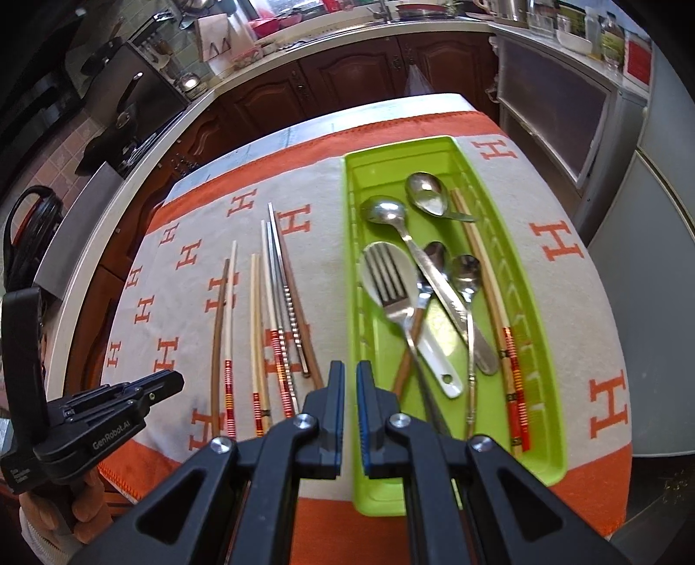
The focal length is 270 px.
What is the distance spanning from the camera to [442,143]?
9.31 inches

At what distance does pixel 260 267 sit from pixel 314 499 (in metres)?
0.226

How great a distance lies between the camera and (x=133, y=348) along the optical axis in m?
0.286

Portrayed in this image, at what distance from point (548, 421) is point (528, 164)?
28.5 cm

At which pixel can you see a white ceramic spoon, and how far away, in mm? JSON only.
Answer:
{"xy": [439, 352], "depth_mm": 170}

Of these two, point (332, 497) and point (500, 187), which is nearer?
point (332, 497)

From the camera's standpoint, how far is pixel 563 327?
0.153 m

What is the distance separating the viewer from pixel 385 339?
19.2 centimetres

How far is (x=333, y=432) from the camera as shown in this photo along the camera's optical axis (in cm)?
7.1

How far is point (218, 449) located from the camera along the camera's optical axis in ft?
0.191

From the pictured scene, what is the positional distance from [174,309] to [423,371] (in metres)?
0.300

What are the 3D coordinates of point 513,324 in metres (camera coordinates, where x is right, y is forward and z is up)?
(0.115, 0.158, -0.027)

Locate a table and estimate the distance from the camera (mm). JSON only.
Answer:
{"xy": [391, 106], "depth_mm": 398}

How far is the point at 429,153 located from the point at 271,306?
221 millimetres

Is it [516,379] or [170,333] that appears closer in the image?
[516,379]

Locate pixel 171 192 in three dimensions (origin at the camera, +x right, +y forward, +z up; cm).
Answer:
(-41.9, 51.0, 22.2)

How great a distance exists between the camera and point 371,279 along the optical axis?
189 mm

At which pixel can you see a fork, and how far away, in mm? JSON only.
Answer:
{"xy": [386, 282], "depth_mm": 188}

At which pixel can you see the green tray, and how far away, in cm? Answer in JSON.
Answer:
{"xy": [439, 149], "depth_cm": 24.2}

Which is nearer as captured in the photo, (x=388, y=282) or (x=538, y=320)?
(x=538, y=320)

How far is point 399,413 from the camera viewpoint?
0.079 meters
